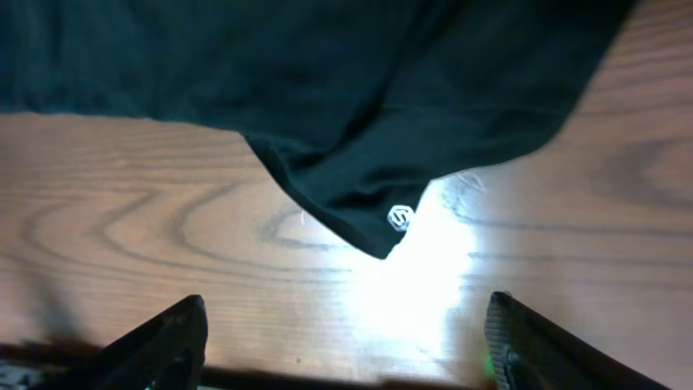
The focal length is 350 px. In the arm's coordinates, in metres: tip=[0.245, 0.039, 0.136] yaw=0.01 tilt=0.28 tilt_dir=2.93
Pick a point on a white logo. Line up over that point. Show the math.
White logo: pixel (401, 215)
Where the gripper would land: (404, 174)
Error right in the image ≈ 0.000 m
Error up in the image ≈ -0.029 m
Image right, in the arm's axes = (cos(yaw), sin(yaw)) = (cos(0.01), sin(0.01)) = (1.000, 0.010)
Image up, in the arm's axes = (-sin(yaw), cos(yaw)) = (-0.010, 1.000)
Move = error right × image right + error up × image up = 0.000 × (1.000, 0.010) + (-0.029) × (-0.010, 1.000) = (0.000, -0.029) m
Goal = tip + move = (0.245, 0.039) + (0.000, -0.029) = (0.245, 0.010) m
Distance to move = √(0.000² + (-0.029)²) = 0.029 m
Lined up already (within 0.02 m)? 0.029 ≥ 0.02, so no
